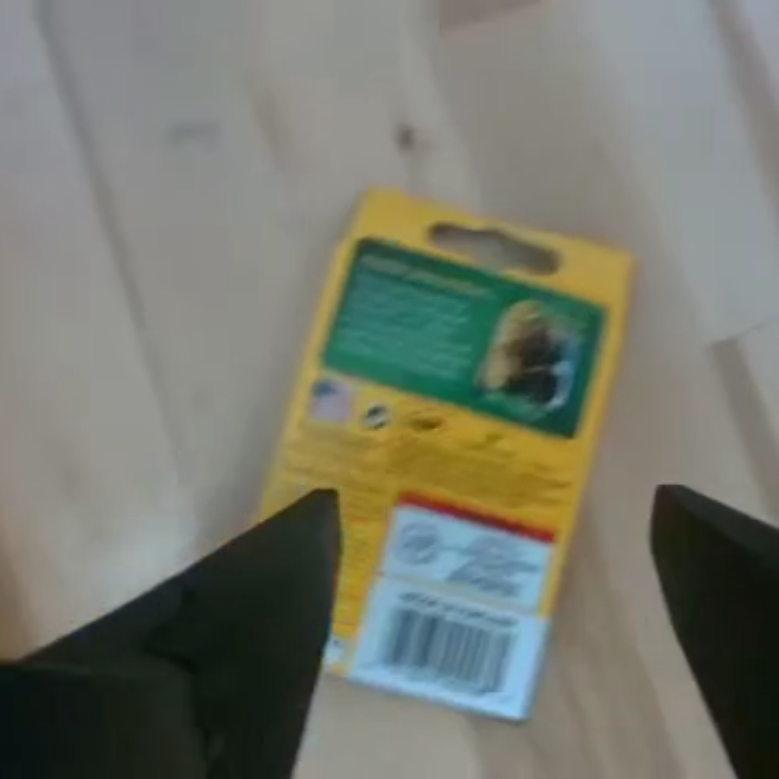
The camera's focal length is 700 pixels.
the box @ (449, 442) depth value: 16.1 cm
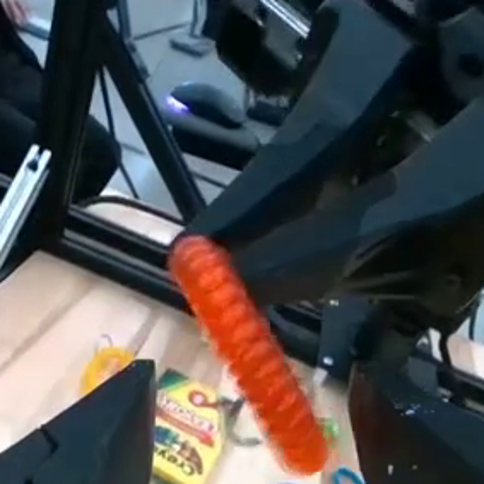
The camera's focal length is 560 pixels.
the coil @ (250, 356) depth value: 10.2 cm
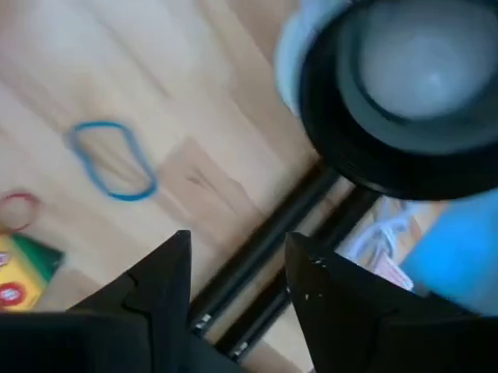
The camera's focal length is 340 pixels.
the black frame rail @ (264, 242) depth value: 29.6 cm
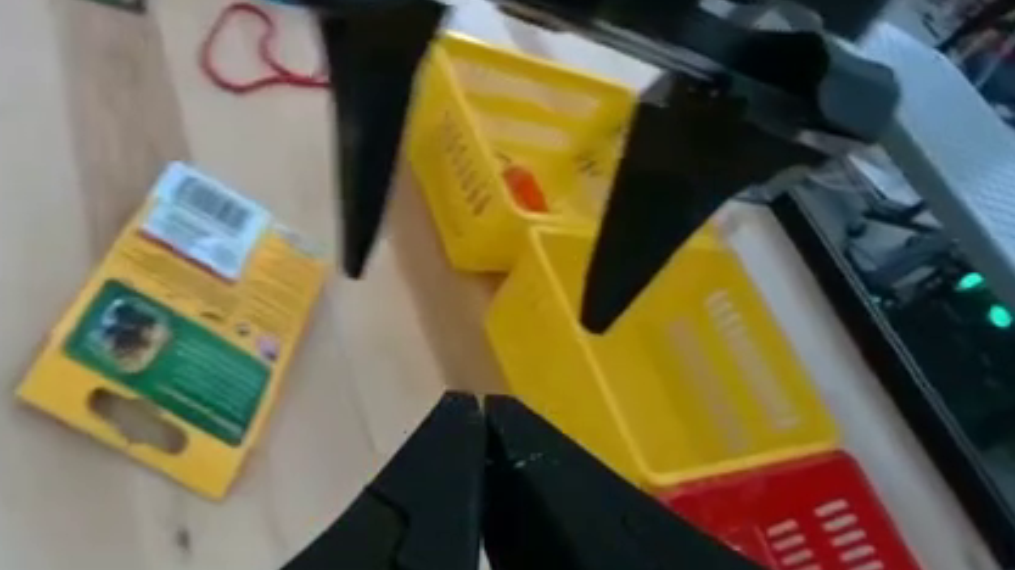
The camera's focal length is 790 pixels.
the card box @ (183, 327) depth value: 25.9 cm
